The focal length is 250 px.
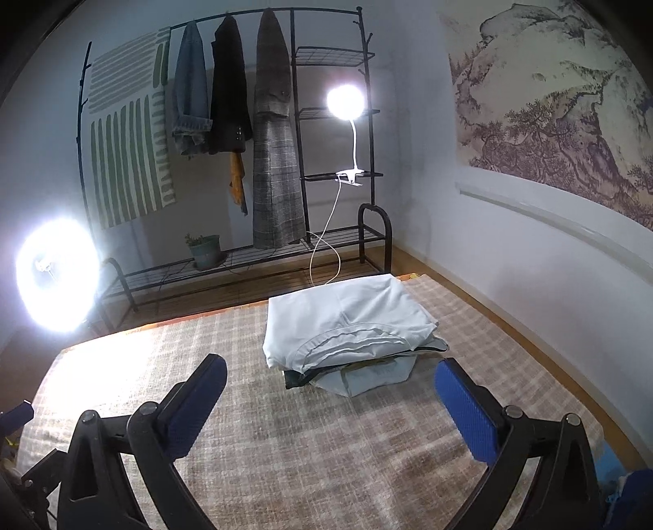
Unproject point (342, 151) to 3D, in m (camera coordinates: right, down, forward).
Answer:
(0.076, -0.777, 1.333)

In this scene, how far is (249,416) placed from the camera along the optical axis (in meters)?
0.306

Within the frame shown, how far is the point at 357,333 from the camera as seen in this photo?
37.5 centimetres

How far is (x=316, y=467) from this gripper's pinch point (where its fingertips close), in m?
0.211

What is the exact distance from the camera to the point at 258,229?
857 millimetres

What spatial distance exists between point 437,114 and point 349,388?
125.6cm

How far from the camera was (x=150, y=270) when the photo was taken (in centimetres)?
105.5

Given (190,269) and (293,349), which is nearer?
(293,349)

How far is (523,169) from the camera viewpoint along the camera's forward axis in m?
0.627

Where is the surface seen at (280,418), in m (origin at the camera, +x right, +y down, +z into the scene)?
(-0.066, 0.184, 0.303)

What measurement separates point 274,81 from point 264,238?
0.558 meters

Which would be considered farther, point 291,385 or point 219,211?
point 219,211

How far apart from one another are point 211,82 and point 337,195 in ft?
3.377

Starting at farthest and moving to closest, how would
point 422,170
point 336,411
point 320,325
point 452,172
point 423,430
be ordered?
point 422,170, point 452,172, point 320,325, point 336,411, point 423,430

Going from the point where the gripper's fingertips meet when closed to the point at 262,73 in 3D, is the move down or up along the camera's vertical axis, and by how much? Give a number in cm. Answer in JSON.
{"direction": "up", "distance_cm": 71.7}

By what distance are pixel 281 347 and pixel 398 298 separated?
0.216 m

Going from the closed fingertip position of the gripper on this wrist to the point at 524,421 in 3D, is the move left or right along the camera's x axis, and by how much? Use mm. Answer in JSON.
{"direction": "right", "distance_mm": 61}

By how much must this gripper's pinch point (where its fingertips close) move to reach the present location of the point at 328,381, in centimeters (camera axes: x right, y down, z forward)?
(-0.2, 10.2, 21.0)

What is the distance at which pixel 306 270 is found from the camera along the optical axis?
4.644ft

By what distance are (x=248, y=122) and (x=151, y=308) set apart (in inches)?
42.03

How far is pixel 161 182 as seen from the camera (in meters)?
0.800

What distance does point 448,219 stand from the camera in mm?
1139

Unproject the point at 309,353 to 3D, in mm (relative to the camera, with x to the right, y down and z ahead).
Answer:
(-27, 97, 341)

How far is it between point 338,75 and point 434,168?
0.766 meters

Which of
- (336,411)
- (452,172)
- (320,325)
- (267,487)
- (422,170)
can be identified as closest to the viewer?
(267,487)

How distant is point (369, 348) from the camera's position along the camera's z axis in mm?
352

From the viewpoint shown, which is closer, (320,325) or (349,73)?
(320,325)
